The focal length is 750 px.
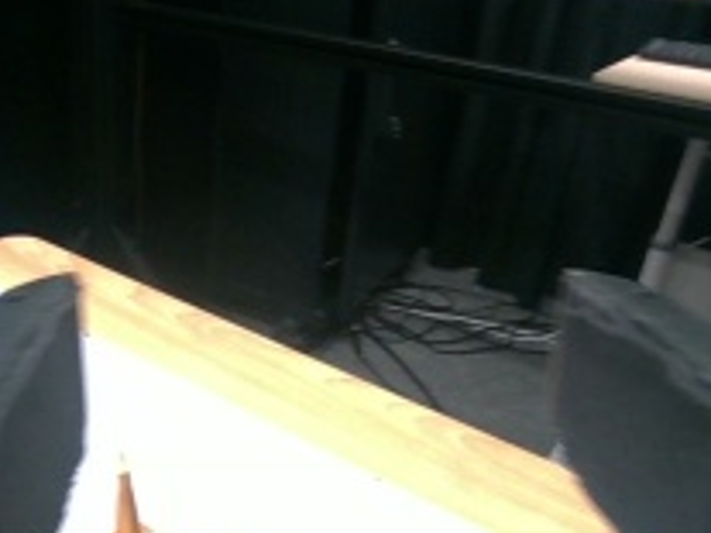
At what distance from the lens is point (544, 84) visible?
997mm

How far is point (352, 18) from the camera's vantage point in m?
1.453

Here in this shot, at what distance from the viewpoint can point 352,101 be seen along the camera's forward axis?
147.2 cm

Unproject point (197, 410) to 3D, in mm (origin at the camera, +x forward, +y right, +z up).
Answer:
(387, -84, -76)

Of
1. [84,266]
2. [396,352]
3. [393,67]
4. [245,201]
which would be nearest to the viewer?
[84,266]

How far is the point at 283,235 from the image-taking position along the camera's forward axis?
1563 millimetres

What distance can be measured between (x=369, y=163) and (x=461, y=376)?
54.8cm

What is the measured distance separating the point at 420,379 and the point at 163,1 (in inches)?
38.08

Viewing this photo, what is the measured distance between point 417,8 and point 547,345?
0.881 meters

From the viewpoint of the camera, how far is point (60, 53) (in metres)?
1.428

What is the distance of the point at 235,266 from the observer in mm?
1609

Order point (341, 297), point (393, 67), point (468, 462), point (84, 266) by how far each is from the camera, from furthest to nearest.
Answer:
point (341, 297) > point (393, 67) > point (84, 266) > point (468, 462)

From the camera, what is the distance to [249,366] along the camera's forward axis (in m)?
0.471

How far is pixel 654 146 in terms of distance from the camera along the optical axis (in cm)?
188.7

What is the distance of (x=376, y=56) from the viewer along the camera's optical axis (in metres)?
1.099

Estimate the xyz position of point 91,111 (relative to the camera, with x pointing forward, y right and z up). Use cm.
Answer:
(138.4, -50.8, 29.7)

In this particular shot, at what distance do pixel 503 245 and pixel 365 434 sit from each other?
5.680 feet

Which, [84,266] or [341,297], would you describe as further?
[341,297]

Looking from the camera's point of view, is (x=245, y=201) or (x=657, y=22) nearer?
(x=245, y=201)

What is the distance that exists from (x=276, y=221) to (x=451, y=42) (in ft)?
2.330

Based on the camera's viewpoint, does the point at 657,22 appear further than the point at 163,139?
Yes

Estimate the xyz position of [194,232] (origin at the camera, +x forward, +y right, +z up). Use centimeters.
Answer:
(155.6, -34.4, 7.3)

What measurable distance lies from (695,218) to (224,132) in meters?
1.033
